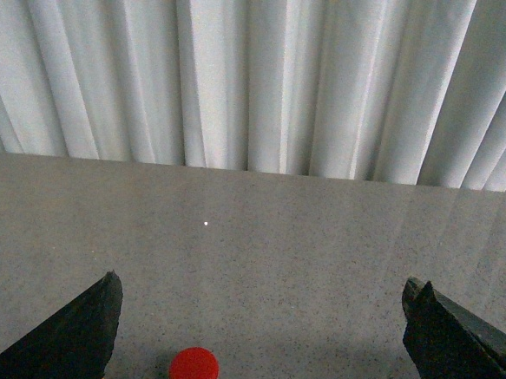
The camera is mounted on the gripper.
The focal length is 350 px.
Relative to the gripper, the red push button at column 194, row 374 is on the left.
For the arm to point straight at the red push button at column 194, row 374, its up/down shift in the gripper's own frame is 16.5 centimeters down.
